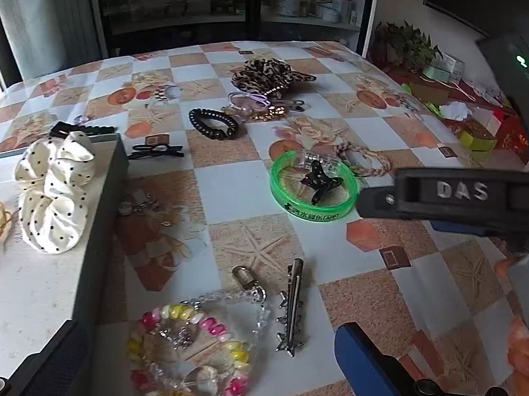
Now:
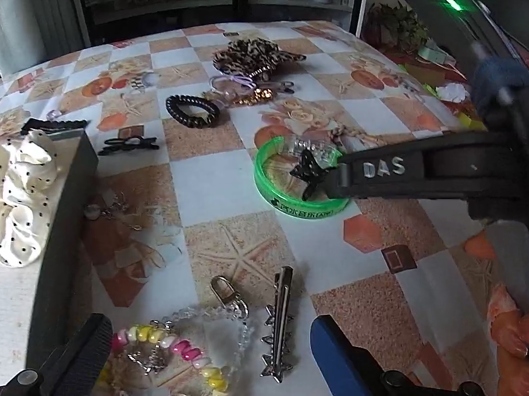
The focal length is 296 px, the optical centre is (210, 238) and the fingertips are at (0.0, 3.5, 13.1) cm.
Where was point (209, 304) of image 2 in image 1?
[231, 289]
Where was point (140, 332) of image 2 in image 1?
[173, 310]
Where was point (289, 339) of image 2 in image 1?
[300, 321]
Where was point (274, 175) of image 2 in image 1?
[286, 183]
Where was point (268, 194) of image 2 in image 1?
[282, 199]
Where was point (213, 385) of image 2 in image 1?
[236, 357]
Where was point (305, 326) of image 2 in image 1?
[315, 312]
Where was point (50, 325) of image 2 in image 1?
[88, 305]
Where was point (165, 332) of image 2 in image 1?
[195, 311]
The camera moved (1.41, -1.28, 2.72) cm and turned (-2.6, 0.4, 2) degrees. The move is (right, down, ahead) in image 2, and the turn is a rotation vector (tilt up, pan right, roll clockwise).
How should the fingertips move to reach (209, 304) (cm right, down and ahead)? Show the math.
Match in image 1: (231, 289)
Lens distortion: small
Without the rotation = (231, 289) rotated by (2.6, -0.4, -2) degrees = (230, 275)
Disparity in y = 275 − 304 = -29 px
Pixels from centre = 275 − 238 = 37 px
Depth = (focal length × move down − pixels from centre × move ahead) / disparity = (296 × (-1.28) − 37 × 2.72) / (-29) = (-378.88 − 100.64) / (-29) = -479.52 / (-29) = 16.5 cm
Right of the camera = (x − centre x) × depth / focal length = (209 − 210) × 16.5 / 296 = -0.1 cm
Down from the camera = (y − centre y) × depth / focal length = (304 − 238) × 16.5 / 296 = 3.7 cm
Offset = (right, down, depth) − fingertips = (-0.1, 3.7, 16.5) − (0.0, 3.5, 13.1) = (-0.1, 0.2, 3.4) cm
Between the fingers? no
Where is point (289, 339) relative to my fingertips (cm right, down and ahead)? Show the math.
Match in image 1: (300, 321)
Lens distortion: small
Without the rotation = (300, 321) rotated by (2.6, -0.4, -2) degrees = (299, 303)
Disparity in y = 303 − 339 = -36 px
Pixels from centre = 303 − 238 = 65 px
Depth = (focal length × move down − pixels from centre × move ahead) / disparity = (296 × (-1.28) − 65 × 2.72) / (-36) = (-378.88 − 176.8) / (-36) = -555.68 / (-36) = 15.4 cm
Right of the camera ≈ 4.4 cm
Down from the camera ≈ 5.7 cm
Offset = (right, down, depth) − fingertips = (4.4, 5.7, 15.4) − (0.0, 3.5, 13.1) = (4.4, 2.2, 2.3) cm
Between the fingers? no
